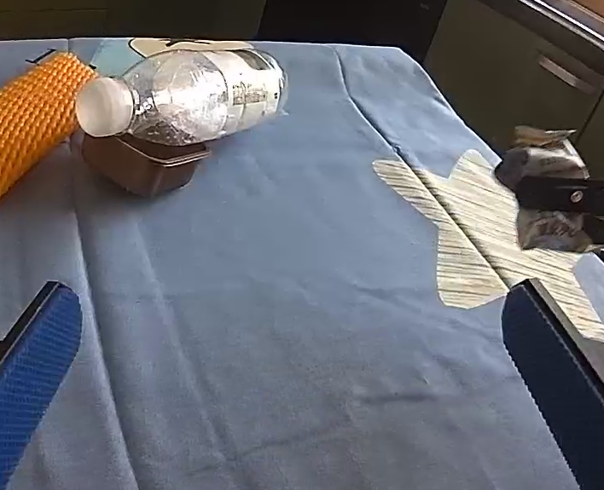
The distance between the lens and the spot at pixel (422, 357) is 0.290 meters.
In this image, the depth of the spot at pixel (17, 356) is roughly 0.083 meters.
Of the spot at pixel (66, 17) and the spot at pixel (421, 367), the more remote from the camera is the spot at pixel (66, 17).
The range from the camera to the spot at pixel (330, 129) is 0.448 meters.
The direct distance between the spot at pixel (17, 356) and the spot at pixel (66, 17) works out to 1.628 meters.
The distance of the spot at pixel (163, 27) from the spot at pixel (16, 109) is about 1.516 meters.
